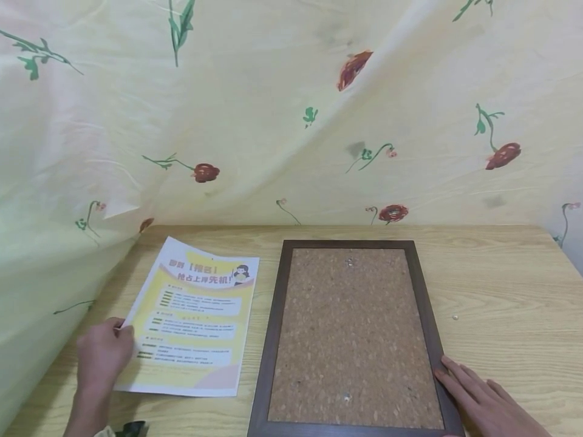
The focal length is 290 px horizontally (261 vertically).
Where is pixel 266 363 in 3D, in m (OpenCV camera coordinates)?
(-0.040, 0.268, 0.484)

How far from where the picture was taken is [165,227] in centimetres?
80.1

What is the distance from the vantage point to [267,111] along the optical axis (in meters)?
0.49

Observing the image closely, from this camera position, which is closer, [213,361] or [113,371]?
[113,371]

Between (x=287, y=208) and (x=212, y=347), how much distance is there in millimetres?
354

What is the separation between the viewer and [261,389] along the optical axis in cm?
45.3

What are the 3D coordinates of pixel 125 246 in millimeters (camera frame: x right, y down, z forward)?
(-376, 70, 696)

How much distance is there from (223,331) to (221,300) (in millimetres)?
70

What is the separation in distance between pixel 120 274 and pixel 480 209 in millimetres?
842

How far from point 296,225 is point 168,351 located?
399mm

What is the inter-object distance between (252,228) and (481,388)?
1.911ft

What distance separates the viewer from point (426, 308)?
0.51 meters

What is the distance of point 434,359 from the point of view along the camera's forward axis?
0.44 meters

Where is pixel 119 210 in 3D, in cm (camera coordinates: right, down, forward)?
(-32.7, -1.6, 58.5)

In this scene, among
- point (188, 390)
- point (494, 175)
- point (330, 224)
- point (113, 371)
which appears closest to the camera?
point (113, 371)

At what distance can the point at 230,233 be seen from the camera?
0.76 metres

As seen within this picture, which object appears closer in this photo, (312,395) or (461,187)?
(312,395)

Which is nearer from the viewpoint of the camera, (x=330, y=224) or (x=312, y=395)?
(x=312, y=395)

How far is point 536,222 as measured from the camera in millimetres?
627

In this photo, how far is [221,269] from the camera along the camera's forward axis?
657 mm

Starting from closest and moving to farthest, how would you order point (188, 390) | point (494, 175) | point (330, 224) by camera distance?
1. point (188, 390)
2. point (494, 175)
3. point (330, 224)

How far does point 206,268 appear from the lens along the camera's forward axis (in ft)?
2.14

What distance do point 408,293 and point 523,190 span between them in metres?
0.35
